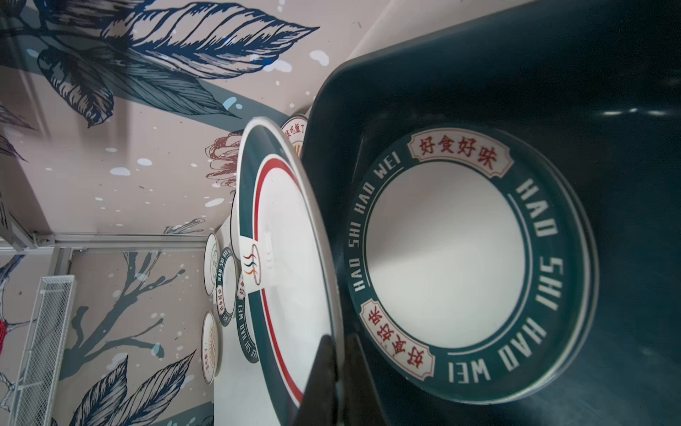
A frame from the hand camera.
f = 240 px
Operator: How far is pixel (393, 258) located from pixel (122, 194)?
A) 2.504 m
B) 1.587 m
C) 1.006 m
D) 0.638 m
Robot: D
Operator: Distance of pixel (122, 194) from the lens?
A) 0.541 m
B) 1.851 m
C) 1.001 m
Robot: A
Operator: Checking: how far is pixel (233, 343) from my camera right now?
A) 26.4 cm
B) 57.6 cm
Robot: B
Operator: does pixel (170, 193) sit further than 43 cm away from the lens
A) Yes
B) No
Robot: A
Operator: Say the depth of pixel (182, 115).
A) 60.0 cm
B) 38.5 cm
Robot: B
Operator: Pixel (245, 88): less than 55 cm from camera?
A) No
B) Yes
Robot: B
